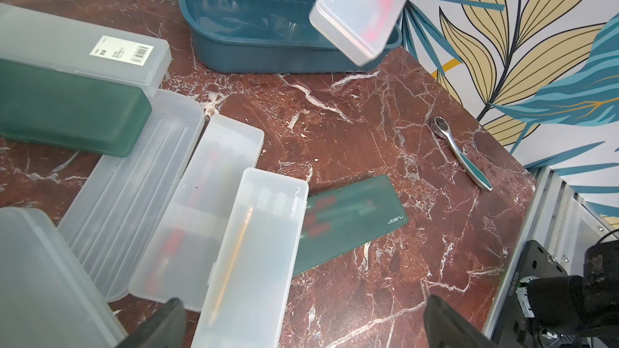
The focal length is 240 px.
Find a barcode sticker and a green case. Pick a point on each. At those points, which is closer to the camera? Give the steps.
Barcode sticker: pixel (112, 48), depth ~ 28.0 cm
Green case: pixel (23, 102), depth ~ 23.0 cm
Compare the depths: 23.0 < 28.0
Closer: green case
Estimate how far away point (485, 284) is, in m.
0.346
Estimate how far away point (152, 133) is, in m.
0.282
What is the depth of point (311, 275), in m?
0.281
